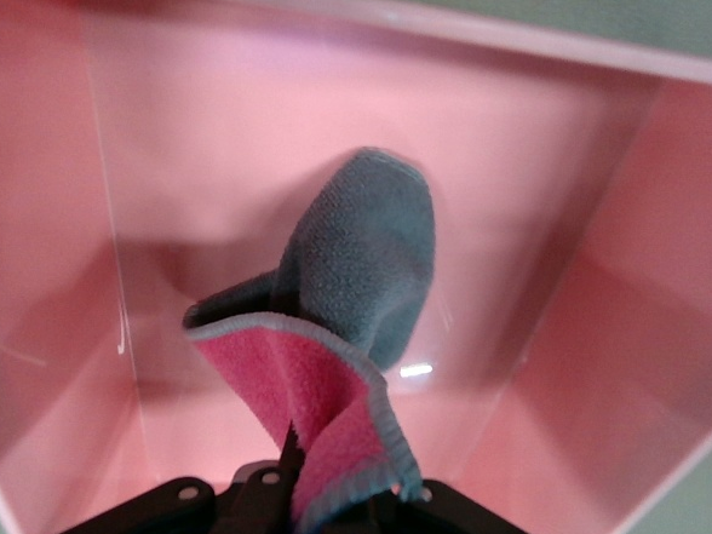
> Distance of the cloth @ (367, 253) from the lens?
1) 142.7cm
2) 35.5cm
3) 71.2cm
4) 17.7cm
4) 17.7cm
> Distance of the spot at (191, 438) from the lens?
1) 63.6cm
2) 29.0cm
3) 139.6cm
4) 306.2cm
2) 29.0cm
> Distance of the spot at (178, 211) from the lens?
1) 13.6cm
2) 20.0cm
2) 20.0cm
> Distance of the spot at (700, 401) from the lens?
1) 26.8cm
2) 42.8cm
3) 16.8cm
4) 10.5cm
3) 16.8cm
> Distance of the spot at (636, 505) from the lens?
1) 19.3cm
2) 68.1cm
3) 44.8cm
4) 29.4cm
1) 19.3cm
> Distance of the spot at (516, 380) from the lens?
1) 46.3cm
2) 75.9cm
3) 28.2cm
3) 28.2cm
